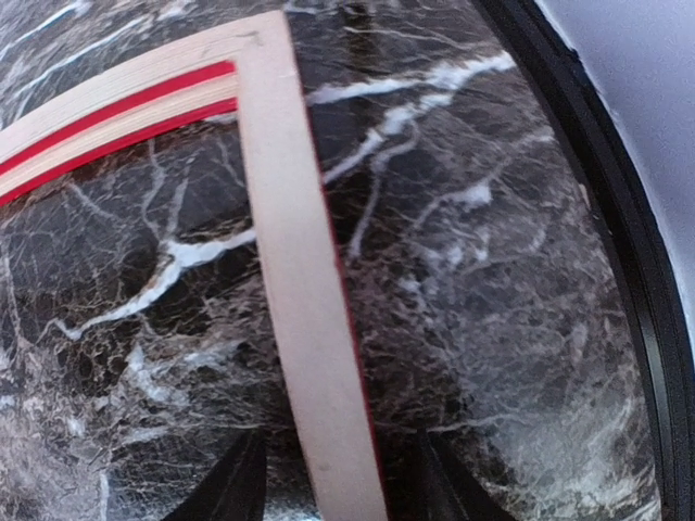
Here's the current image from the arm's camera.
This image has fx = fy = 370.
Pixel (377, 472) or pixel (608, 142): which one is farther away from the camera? pixel (608, 142)
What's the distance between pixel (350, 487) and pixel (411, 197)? 79 mm
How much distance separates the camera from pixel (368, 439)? 80 mm
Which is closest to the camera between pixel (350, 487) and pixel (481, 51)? pixel (350, 487)
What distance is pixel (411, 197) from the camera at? 104 mm
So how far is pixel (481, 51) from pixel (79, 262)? 157 mm
